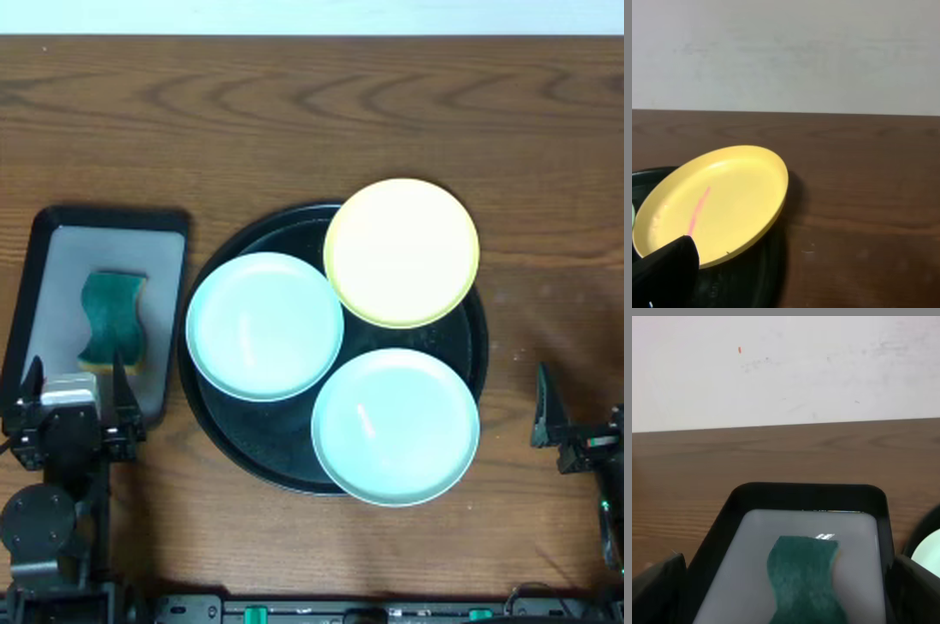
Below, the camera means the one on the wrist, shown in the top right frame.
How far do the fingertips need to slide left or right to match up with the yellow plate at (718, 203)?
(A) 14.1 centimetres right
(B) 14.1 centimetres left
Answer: B
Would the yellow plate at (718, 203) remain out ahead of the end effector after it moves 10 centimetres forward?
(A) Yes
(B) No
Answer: A
